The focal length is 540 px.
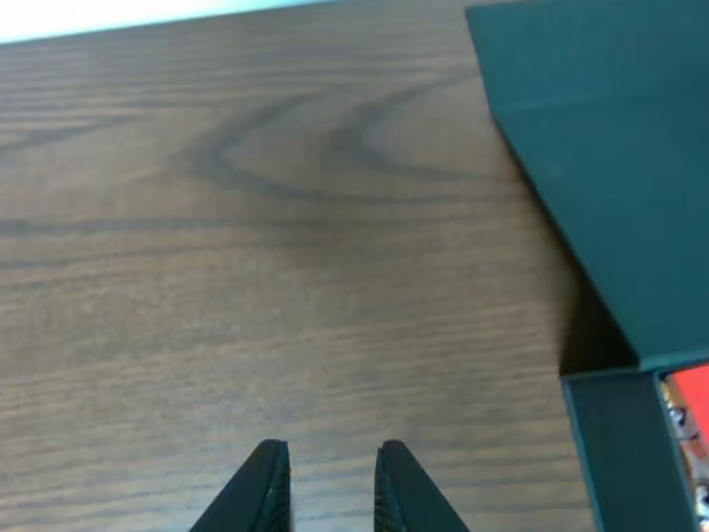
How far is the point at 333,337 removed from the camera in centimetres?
30.3

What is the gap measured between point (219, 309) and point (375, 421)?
10.7 cm

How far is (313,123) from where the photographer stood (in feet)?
1.092

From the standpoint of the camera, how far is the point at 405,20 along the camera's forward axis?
0.355m

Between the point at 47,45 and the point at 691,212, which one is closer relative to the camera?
the point at 691,212

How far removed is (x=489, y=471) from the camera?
293 millimetres

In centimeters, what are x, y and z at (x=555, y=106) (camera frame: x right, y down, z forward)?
(12.6, -10.0, 34.6)

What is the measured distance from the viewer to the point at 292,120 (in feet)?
1.090

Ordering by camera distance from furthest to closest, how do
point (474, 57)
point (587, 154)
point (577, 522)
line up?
1. point (474, 57)
2. point (587, 154)
3. point (577, 522)

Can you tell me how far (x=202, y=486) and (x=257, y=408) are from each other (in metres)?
0.049

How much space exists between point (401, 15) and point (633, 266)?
214mm

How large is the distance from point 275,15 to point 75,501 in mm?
311

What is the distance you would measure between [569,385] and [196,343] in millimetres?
209

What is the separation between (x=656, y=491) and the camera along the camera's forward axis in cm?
24.0

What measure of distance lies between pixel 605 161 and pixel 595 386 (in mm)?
127

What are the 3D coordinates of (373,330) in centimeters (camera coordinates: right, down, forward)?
(1.0, 3.7, 30.6)

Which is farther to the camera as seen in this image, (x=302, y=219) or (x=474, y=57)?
(x=474, y=57)

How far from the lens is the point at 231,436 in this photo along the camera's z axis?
287 mm

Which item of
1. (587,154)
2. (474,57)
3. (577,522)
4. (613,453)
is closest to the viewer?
(613,453)

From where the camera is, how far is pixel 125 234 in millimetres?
308

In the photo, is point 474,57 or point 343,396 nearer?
point 343,396

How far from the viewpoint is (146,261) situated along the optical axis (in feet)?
1.001

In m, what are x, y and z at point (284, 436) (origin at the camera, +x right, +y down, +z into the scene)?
(-0.039, 0.093, 0.289)
